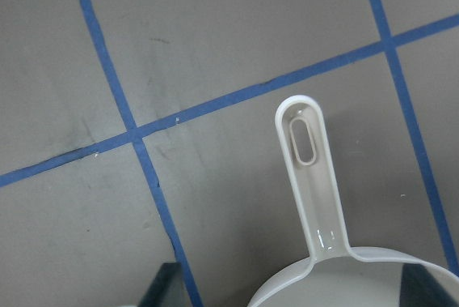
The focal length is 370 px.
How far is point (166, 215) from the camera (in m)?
0.34
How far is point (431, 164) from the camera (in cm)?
33.2
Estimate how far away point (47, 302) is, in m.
0.35
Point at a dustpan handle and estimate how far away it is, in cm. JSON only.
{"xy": [299, 117], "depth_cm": 33.1}
